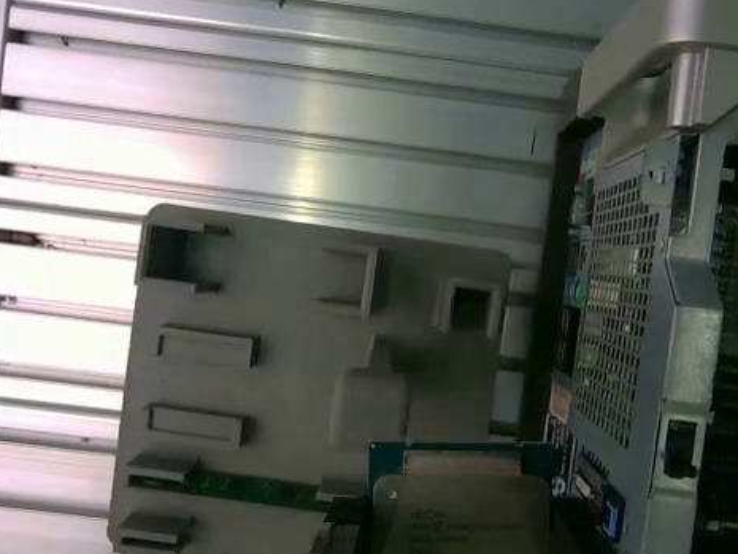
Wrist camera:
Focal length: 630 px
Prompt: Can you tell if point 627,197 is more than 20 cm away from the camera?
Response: yes

